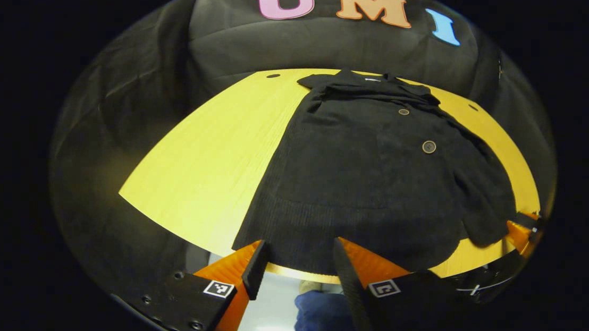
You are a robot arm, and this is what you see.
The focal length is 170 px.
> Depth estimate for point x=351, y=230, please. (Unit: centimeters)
about 14.7 centimeters
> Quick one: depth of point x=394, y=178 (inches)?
about 7.0 inches
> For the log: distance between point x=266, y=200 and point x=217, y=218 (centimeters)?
about 6.5 centimeters
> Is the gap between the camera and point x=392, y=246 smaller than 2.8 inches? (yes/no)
no
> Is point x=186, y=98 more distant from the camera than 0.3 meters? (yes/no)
yes
